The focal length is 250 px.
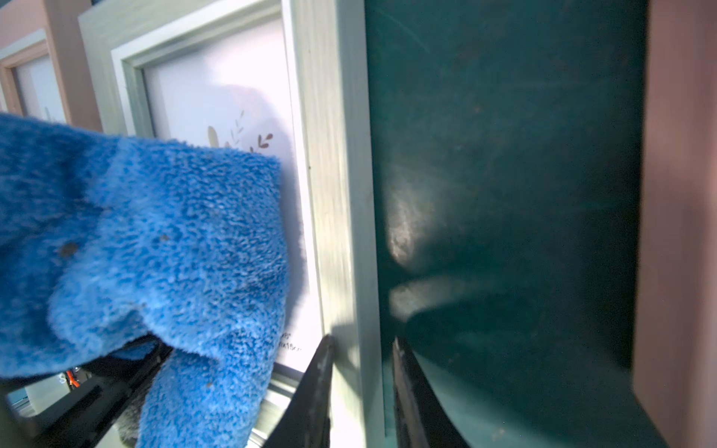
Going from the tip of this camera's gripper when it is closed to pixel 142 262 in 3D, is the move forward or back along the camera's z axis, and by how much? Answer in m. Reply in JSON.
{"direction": "back", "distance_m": 0.022}

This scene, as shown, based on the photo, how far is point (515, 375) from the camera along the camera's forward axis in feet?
0.279

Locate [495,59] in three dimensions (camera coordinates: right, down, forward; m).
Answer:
(0.040, -0.042, 0.072)

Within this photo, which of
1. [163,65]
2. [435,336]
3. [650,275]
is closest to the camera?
[650,275]

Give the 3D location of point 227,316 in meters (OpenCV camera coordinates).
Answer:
(-0.047, 0.033, 0.090)

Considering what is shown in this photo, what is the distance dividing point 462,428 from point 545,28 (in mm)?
127

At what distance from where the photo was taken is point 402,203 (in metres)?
0.091

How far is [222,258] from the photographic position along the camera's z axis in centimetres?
8.4

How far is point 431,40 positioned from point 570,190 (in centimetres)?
5.8

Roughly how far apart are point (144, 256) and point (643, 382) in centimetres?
14.8

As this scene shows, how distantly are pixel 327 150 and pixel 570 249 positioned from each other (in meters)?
0.078

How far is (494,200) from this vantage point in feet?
0.258

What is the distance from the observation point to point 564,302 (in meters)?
0.076

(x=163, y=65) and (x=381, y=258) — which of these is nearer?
(x=381, y=258)

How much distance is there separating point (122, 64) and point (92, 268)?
0.102 metres

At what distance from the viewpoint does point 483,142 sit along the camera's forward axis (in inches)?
3.04

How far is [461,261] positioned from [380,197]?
35 mm

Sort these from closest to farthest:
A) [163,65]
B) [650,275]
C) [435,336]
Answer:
[650,275]
[435,336]
[163,65]

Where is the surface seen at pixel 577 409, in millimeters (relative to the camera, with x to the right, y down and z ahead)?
(70, 57, 79)

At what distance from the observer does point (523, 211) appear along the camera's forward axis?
76 millimetres

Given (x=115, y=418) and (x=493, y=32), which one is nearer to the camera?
(x=493, y=32)

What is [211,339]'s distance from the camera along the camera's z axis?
9.2 cm

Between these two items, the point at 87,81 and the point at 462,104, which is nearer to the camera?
the point at 462,104

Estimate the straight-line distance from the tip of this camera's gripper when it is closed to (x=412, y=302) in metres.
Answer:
0.029

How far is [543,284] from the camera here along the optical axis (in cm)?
7.7

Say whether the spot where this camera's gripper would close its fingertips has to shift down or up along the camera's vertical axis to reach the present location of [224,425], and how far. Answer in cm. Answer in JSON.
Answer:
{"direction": "down", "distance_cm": 2.9}

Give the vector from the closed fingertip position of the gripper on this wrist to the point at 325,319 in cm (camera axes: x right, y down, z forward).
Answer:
(-1.3, -1.4, 0.0)
